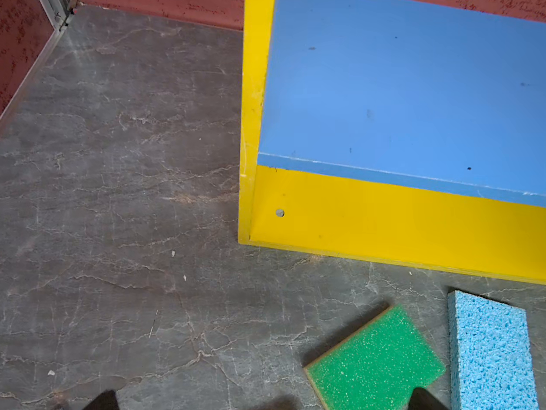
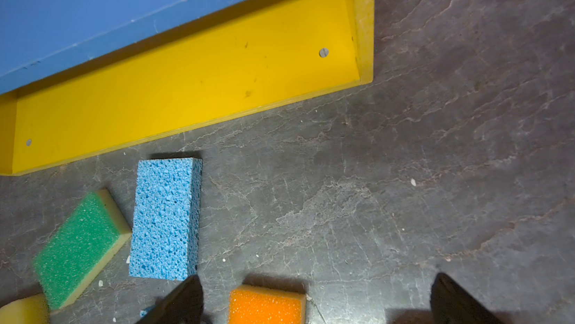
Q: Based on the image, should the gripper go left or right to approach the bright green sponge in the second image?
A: left
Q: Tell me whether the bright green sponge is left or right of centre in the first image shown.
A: right
